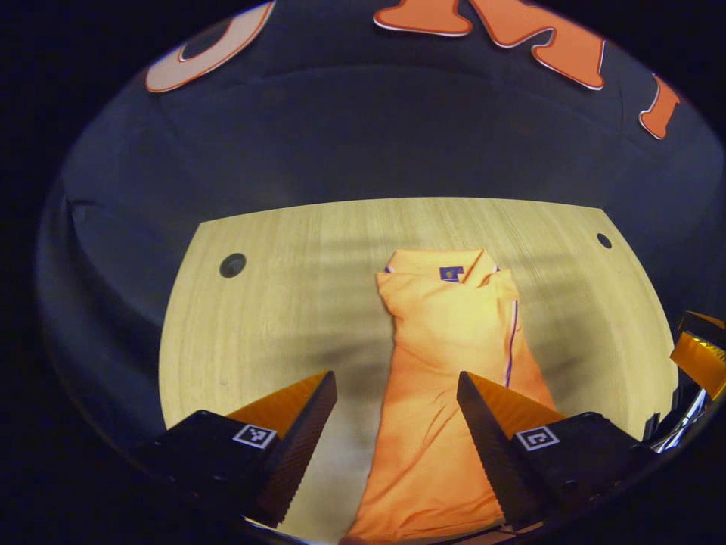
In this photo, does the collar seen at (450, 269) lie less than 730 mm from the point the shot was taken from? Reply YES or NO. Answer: YES.
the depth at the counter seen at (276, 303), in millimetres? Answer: 377 mm.
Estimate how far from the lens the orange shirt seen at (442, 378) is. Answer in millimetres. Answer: 274 mm.
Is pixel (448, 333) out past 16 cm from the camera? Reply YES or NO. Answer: YES.
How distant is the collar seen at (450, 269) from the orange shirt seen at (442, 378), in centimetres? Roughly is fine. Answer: 20 cm.
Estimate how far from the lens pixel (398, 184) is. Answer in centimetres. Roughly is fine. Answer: 44 cm.
